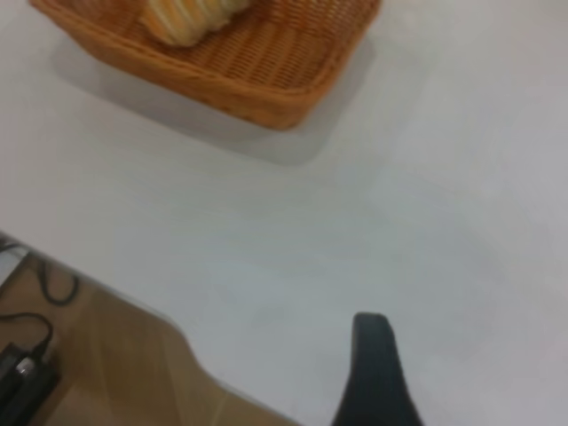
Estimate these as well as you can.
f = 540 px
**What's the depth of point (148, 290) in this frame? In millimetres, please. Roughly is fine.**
443

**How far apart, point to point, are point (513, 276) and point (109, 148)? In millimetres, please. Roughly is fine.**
379

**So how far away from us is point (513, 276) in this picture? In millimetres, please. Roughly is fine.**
468

